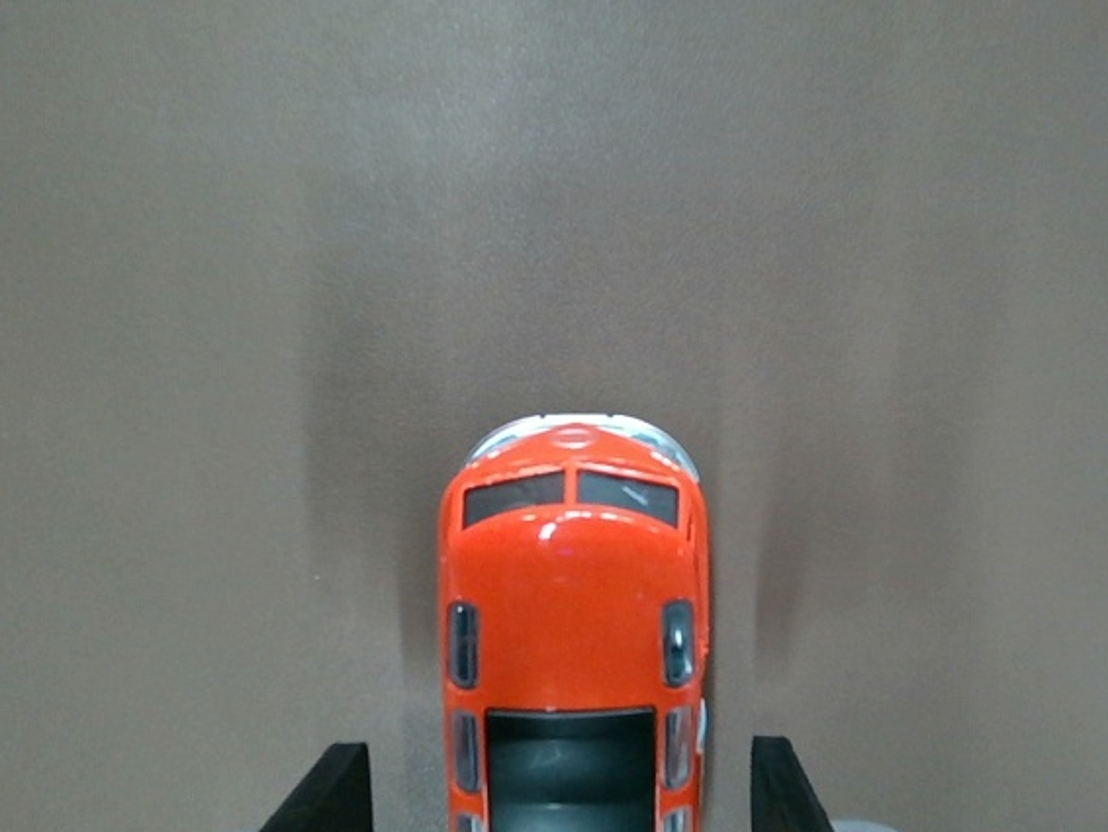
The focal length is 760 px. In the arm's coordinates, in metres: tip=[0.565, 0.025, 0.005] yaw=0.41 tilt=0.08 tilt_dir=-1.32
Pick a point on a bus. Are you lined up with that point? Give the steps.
Bus: at (570, 676)
Going straight down, the gripper lands at: (563, 765)
Error right in the picture ≈ 0.005 m
Error up in the picture ≈ 0.038 m
Picture right, in the arm's axes = (cos(yaw), sin(yaw)) = (cos(0.41), sin(0.41)) = (0.917, 0.399)
Picture up, in the arm's axes = (-sin(yaw), cos(yaw)) = (-0.399, 0.917)
Move = error right · picture right + error up · picture up = 0.005 · (0.917, 0.399) + 0.038 · (-0.399, 0.917) = (-0.011, 0.037) m
Target = tip + move = (0.565, 0.025) + (-0.011, 0.037) = (0.554, 0.062) m
Distance to move = √((-0.011)² + 0.037²) = 0.039 m
Lined up (within 0.02 m)? 0.039 ≥ 0.02, so no
